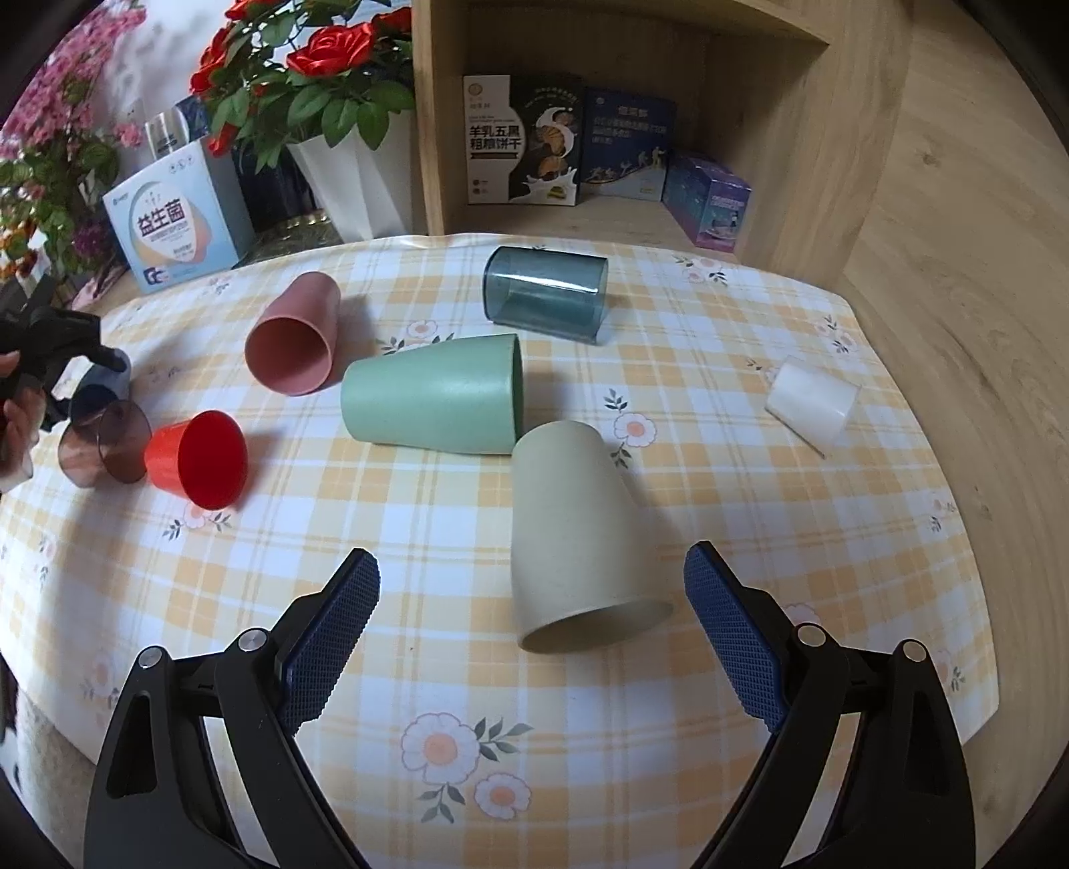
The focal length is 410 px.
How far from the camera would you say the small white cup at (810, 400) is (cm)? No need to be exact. I'd estimate 25 cm.
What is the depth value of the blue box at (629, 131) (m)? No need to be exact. Looks like 0.52 m.
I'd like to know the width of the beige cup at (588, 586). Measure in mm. Around 59 mm across.
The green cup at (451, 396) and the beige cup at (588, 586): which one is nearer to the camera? It looks like the beige cup is nearer.
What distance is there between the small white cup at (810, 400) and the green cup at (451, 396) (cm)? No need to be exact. Roughly 25 cm in a straight line.
